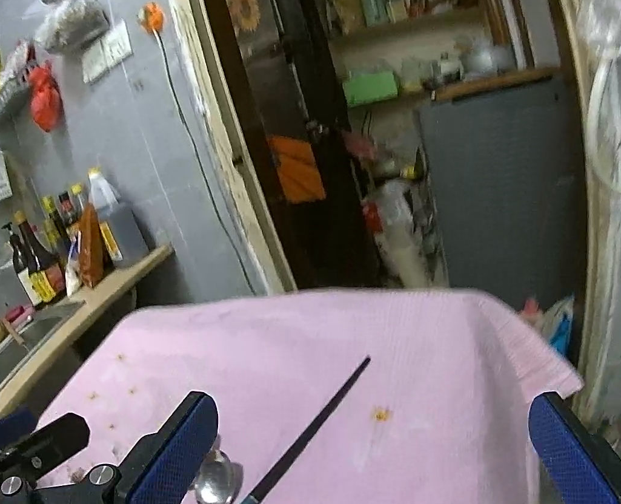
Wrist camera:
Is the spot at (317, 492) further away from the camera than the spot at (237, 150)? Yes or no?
no
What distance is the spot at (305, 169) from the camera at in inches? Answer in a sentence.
I'd say 58.2 inches.
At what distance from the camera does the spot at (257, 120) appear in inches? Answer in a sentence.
Its depth is about 31.4 inches.
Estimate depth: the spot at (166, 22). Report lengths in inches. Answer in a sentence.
It's about 24.2 inches away.
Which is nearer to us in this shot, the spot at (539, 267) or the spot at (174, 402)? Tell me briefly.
Closer: the spot at (174, 402)
